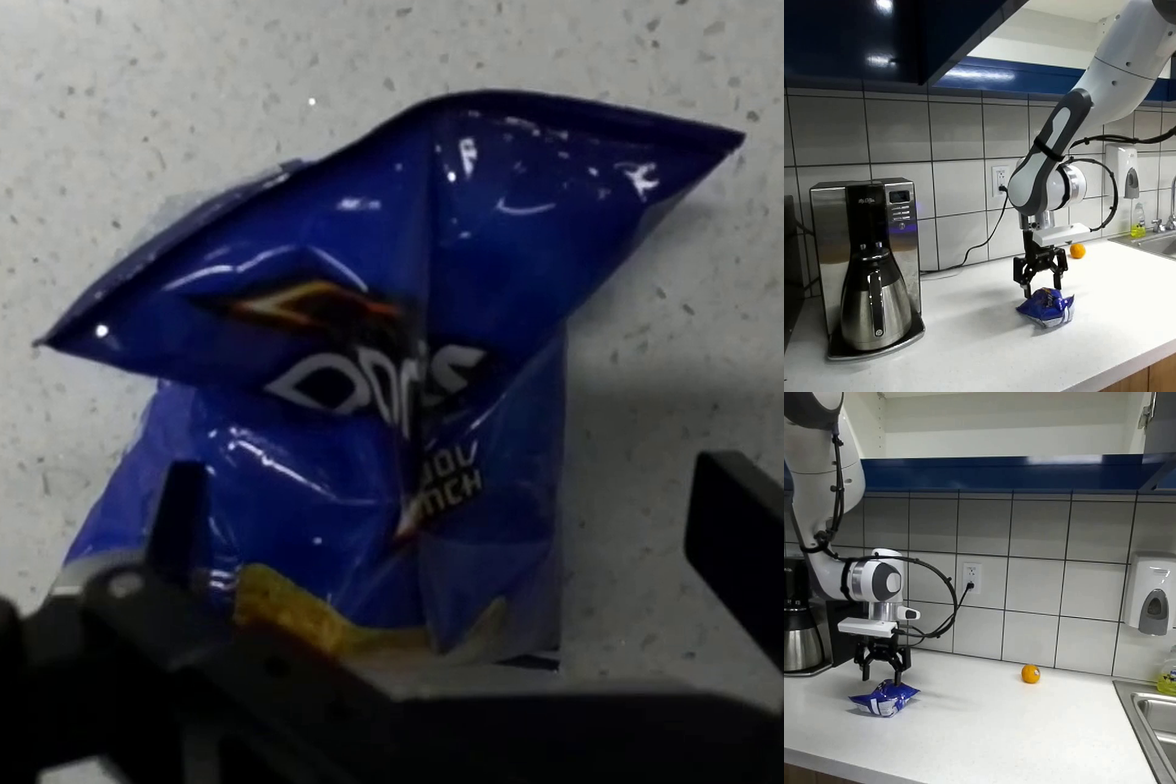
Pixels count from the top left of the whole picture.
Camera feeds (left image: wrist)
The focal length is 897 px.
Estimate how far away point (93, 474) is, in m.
0.23
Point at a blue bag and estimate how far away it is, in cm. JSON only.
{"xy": [335, 449], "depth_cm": 16.6}
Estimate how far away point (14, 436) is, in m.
0.22
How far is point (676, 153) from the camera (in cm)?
16.1
